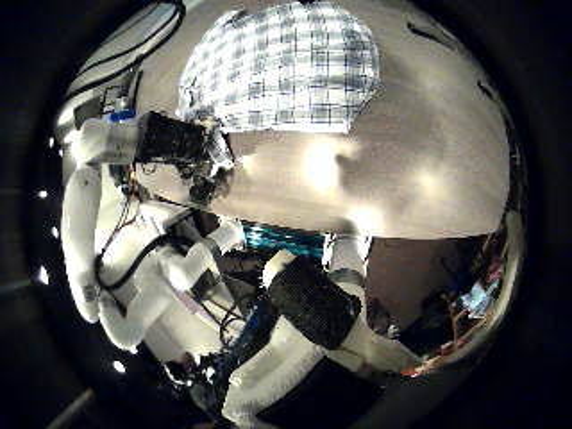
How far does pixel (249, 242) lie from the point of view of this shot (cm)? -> ~56.4 centimeters
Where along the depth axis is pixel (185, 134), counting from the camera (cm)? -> ~20.4 centimeters
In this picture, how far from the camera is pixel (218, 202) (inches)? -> ~16.3 inches
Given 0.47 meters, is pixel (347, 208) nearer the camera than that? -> yes
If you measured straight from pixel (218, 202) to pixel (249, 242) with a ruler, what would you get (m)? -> ~0.229 meters
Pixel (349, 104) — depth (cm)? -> ~17.2 centimeters
